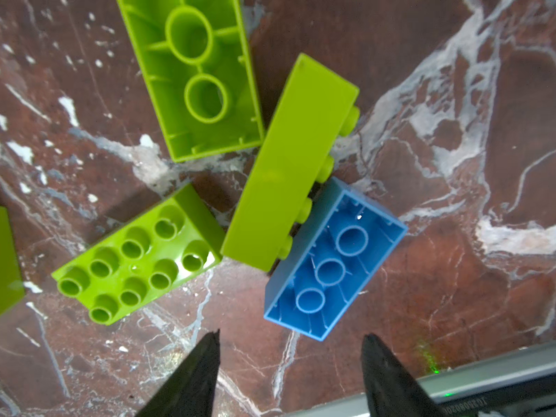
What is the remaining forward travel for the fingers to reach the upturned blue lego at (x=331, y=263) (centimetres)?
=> 2.1 cm
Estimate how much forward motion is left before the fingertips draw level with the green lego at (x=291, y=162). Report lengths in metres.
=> 0.010 m
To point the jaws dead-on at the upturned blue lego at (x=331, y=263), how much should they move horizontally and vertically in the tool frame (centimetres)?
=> 2.1 cm to the right and 2.1 cm up
